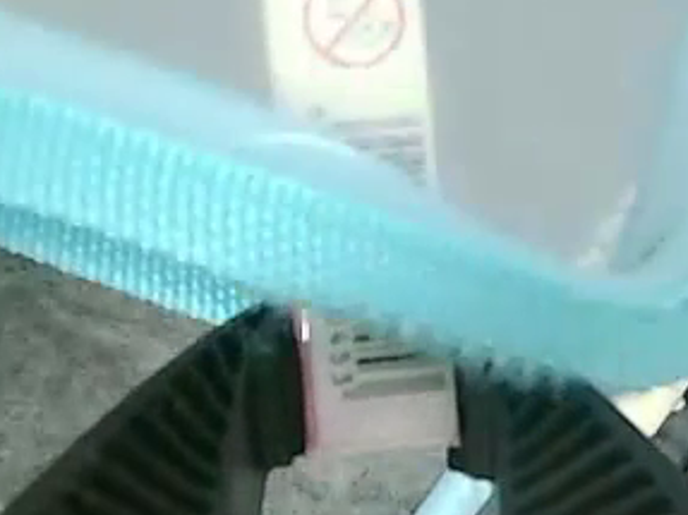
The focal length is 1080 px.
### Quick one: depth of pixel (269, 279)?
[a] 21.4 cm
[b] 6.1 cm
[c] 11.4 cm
[c]

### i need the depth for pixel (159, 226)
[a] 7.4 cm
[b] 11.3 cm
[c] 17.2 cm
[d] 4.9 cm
[b]

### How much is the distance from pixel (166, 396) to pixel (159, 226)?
1.7 cm

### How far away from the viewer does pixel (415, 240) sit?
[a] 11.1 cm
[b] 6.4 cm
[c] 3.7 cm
[a]

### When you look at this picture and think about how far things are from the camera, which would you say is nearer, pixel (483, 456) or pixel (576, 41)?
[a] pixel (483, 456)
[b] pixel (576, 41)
[a]

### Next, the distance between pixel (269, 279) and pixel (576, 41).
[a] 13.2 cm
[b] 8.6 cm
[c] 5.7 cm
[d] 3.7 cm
[b]

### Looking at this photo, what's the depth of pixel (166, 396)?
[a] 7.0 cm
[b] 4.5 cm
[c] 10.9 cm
[c]

